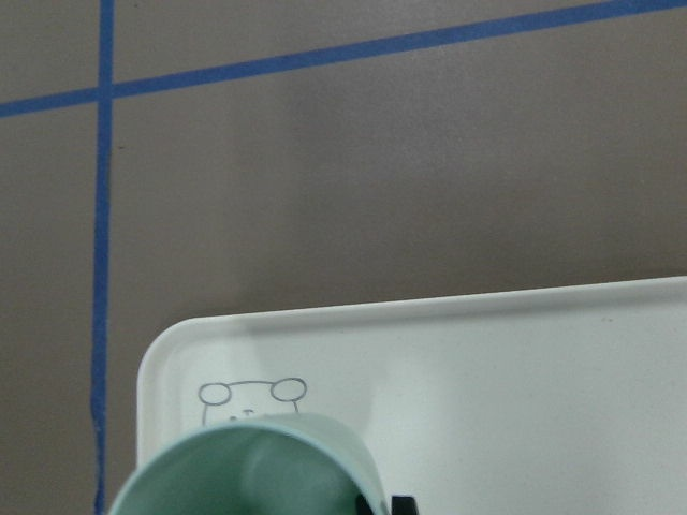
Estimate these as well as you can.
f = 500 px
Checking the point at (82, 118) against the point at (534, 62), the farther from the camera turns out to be the point at (82, 118).
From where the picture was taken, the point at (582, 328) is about 246 millimeters away.
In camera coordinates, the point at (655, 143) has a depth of 254 millimeters.
